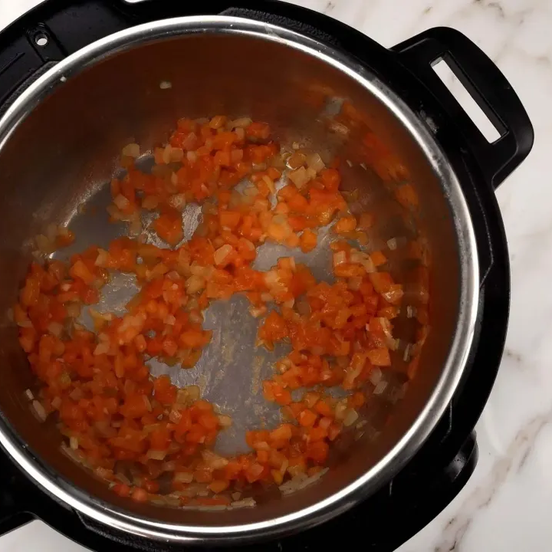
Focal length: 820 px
What is the direct line distance between the spot at (100, 175) and the shiny metal rim @ (307, 512)? Round it. Use a full sentence.
Answer: distance from the spot at (100, 175) to the shiny metal rim @ (307, 512) is roughly 21 cm
depth from camera for the shiny metal rim @ (307, 512)
Round it. Use a full sentence.
Answer: The distance from the camera to the shiny metal rim @ (307, 512) is 35 cm.
In this image, is the spot at (100, 175) over 22 cm away from the camera?
Answer: yes
does the spot at (476, 164) sit further than 20 cm away from the lens
Answer: yes
Straight-line distance, the spot at (476, 164) to the spot at (133, 449)? Round it. Use a full sentence.
Answer: The segment joining the spot at (476, 164) and the spot at (133, 449) has a length of 21 cm.
